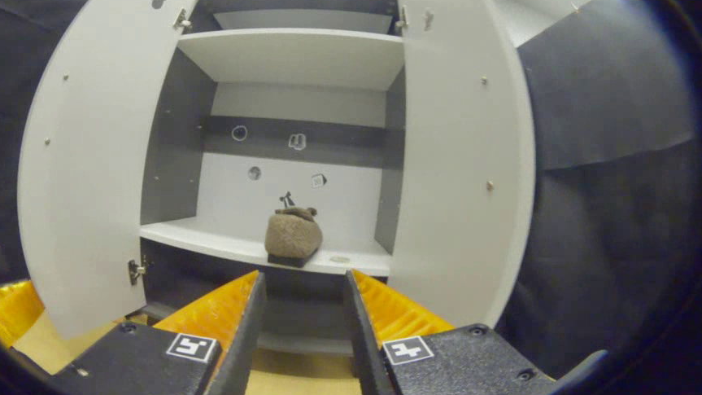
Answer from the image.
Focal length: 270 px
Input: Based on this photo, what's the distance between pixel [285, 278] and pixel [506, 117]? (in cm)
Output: Roughly 61.4 centimeters.
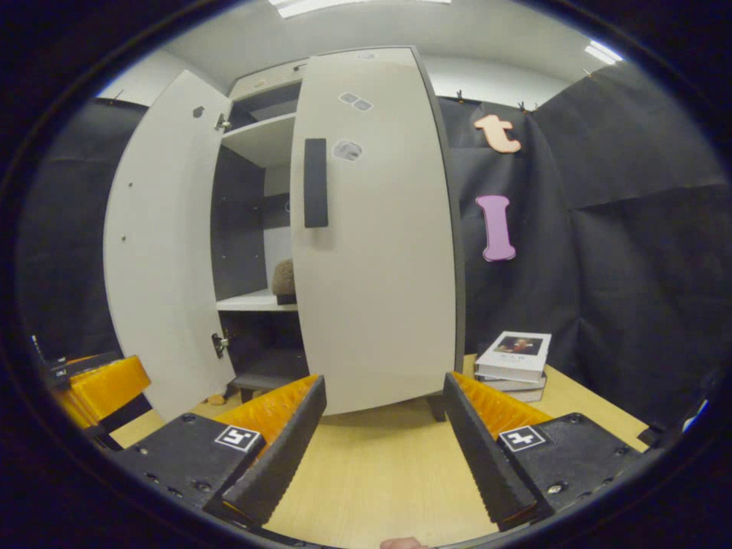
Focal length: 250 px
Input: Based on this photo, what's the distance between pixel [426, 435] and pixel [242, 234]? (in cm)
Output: Roughly 69.5 centimeters.
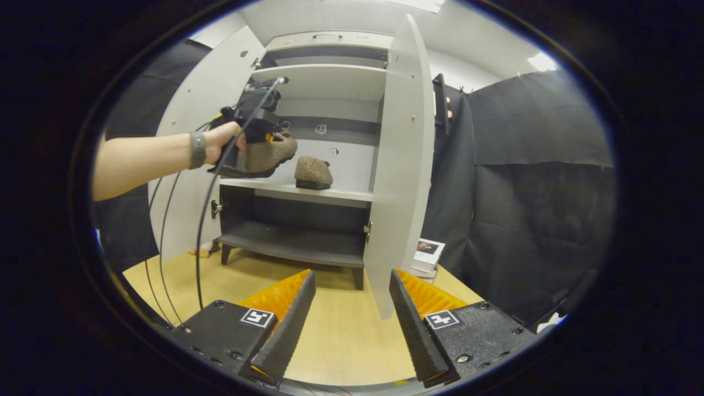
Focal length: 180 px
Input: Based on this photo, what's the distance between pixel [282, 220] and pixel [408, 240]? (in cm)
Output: Roughly 60.9 centimeters.
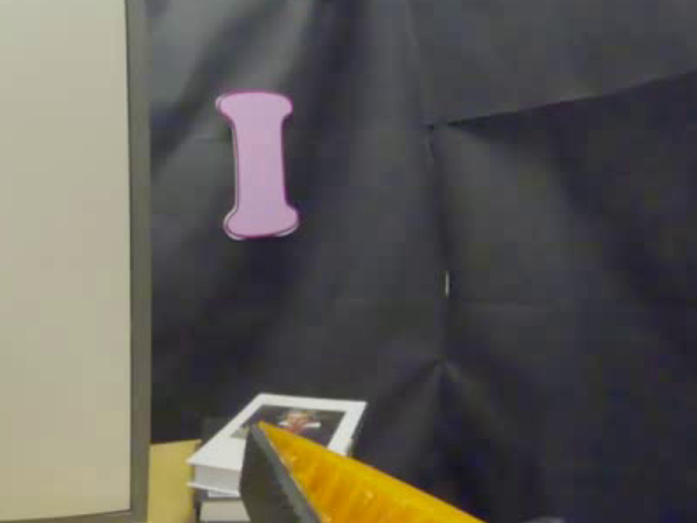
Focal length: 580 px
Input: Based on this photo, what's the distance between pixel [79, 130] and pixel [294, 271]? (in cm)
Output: Roughly 70.1 centimeters.
